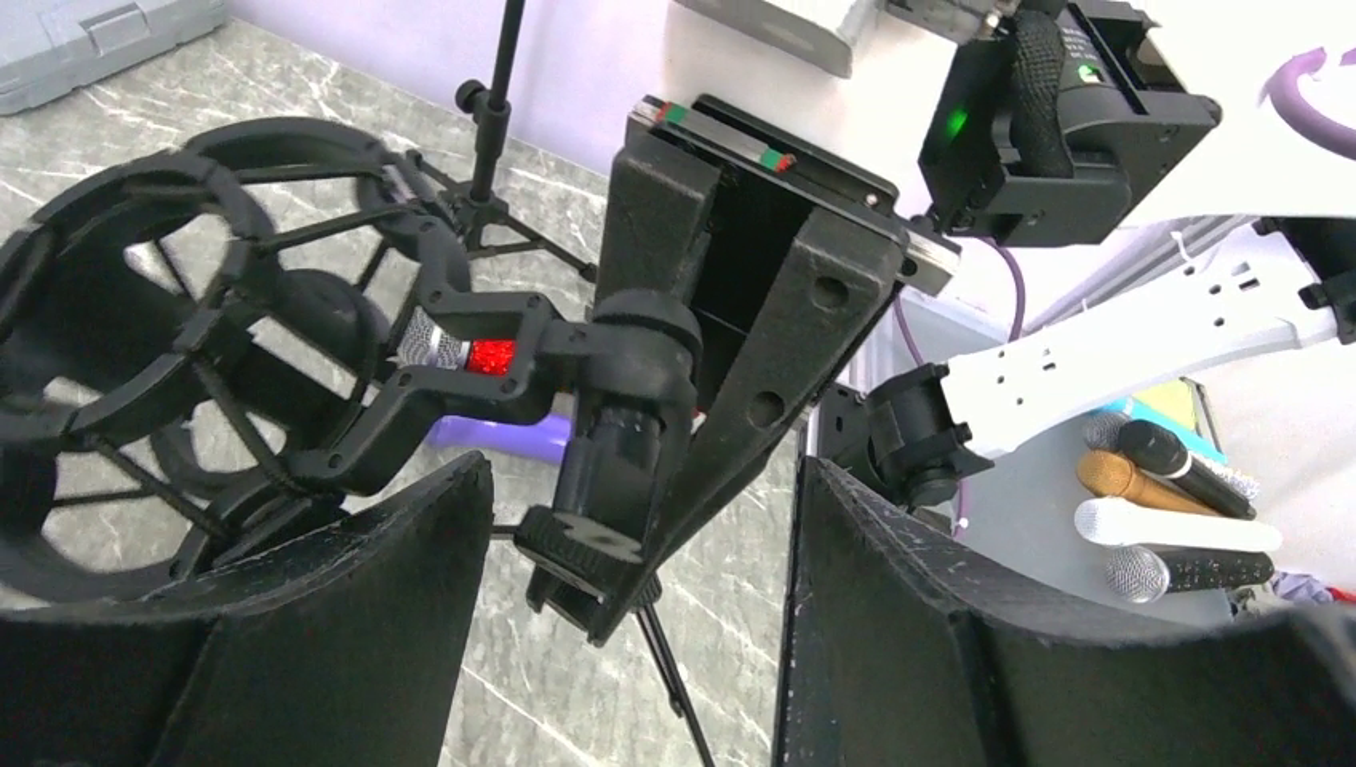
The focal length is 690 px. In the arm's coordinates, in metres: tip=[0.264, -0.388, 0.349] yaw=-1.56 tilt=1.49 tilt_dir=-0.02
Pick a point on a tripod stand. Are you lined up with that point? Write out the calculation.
Tripod stand: at (477, 206)
Spot straight below the gripper: (648, 468)
Error right in the picture ≈ -0.061 m
Error up in the picture ≈ 0.321 m
Picture right, in the arm's axes = (cos(yaw), sin(yaw)) = (cos(-1.56), sin(-1.56)) = (0.011, -1.000)
Picture up, in the arm's axes = (-sin(yaw), cos(yaw)) = (1.000, 0.011)
Move = error right * picture right + error up * picture up = -0.061 * (0.011, -1.000) + 0.321 * (1.000, 0.011) = (0.320, 0.065) m
New position = tip + move = (0.264, -0.388) + (0.320, 0.065) = (0.584, -0.323) m
Length of the move = sqrt(0.320^2 + 0.065^2) = 0.327 m
Lined up (within 0.02 m)? 0.327 >= 0.02, so no
